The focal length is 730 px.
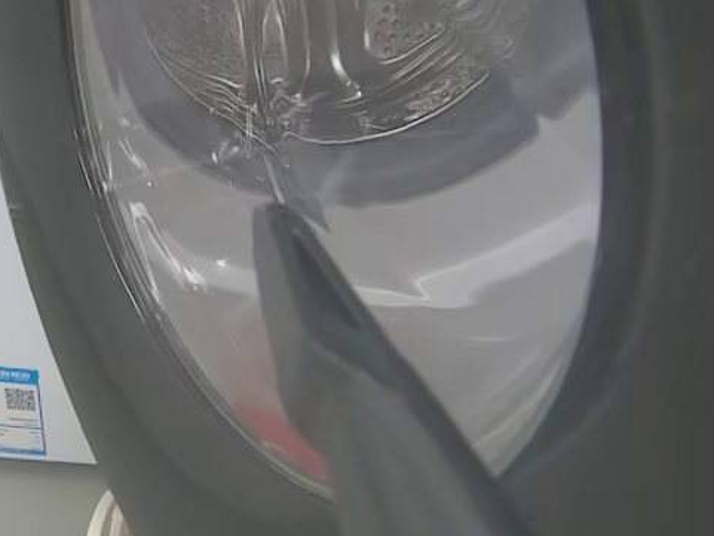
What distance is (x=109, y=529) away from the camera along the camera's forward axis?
48.8 cm

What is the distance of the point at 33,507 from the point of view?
64.8 cm

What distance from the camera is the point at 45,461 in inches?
25.93

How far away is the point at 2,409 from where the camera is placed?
0.61 meters
